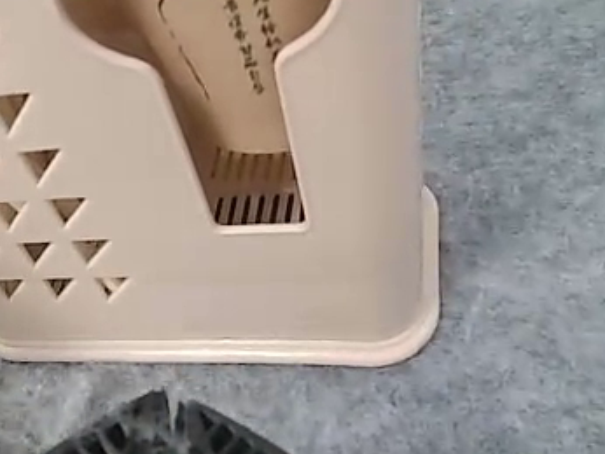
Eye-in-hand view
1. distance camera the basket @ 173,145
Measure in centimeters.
17.5 centimeters or so.
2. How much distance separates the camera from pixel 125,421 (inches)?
It's 4.7 inches away.
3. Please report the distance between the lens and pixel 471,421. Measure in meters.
0.207 meters.
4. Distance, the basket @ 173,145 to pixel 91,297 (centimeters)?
About 7.3 centimeters, straight-line.
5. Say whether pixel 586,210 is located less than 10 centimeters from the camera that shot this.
Nope.
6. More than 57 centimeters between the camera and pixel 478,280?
Nope.
